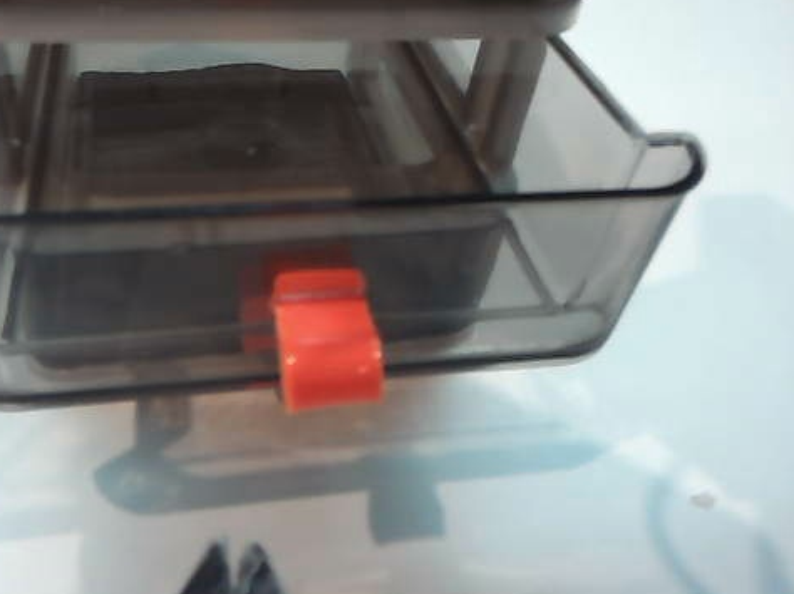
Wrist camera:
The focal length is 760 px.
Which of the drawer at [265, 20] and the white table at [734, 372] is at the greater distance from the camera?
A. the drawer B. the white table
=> B
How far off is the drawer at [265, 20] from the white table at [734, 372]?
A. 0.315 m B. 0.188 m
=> B
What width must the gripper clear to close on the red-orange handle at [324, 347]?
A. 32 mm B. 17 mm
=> B
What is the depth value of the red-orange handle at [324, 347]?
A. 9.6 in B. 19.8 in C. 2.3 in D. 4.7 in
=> D
